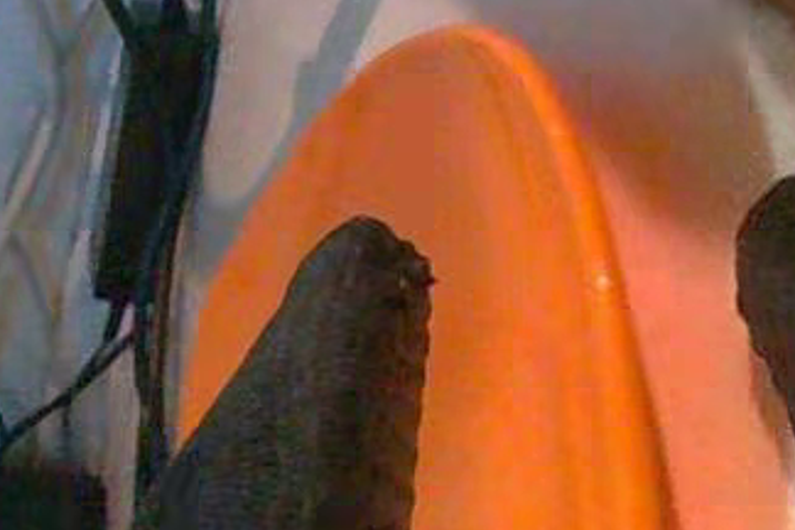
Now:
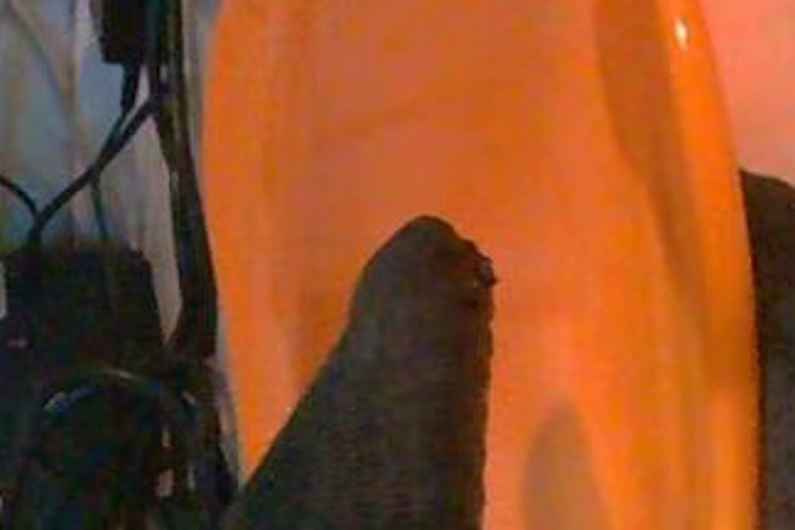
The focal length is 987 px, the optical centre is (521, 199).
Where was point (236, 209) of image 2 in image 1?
hidden
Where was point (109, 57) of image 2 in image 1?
[99, 292]
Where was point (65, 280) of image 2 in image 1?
[18, 503]
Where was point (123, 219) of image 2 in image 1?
[88, 447]
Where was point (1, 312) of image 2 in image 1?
out of view
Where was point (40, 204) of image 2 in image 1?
[9, 425]
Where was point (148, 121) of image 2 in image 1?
[126, 353]
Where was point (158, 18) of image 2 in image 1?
[150, 265]
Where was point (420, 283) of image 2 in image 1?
on the gripper
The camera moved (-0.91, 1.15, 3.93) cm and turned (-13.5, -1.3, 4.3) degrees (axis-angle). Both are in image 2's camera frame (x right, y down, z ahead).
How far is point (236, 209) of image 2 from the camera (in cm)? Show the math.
Same point in image 1: hidden, so can't triangulate
Depth by eye ≈ 26.7 cm
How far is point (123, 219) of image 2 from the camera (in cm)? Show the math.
Same point in image 1: (88, 447)
Lens distortion: small
With the camera's turn undone = (88, 447) rotated by (13.5, 1.3, -4.3) degrees = (139, 238)
Parallax in y = 238 - 219 = 19 px
Pixels from centre = 238 - 199 = 39 px
Depth = (focal length * move down - pixels from centre * move ahead) / parallax = (987 * 1.15 - 39 * 3.93) / 19 = (1135.05 - 153.27) / 19 = 981.78 / 19 = 51.7 cm
